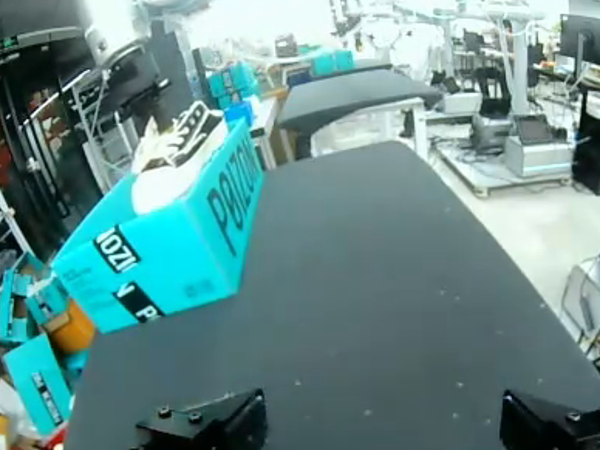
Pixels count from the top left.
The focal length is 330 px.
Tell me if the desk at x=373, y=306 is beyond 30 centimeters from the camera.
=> yep
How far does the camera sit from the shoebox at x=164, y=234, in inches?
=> The shoebox at x=164, y=234 sits about 15.3 inches away.
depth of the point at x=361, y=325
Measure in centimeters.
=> Around 33.8 centimeters.
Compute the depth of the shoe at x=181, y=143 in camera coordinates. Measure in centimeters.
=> Its depth is about 46.7 centimeters.
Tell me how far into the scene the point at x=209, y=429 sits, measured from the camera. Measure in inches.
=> The depth is 2.9 inches.
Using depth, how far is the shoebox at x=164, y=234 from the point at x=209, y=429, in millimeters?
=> roughly 350 millimeters
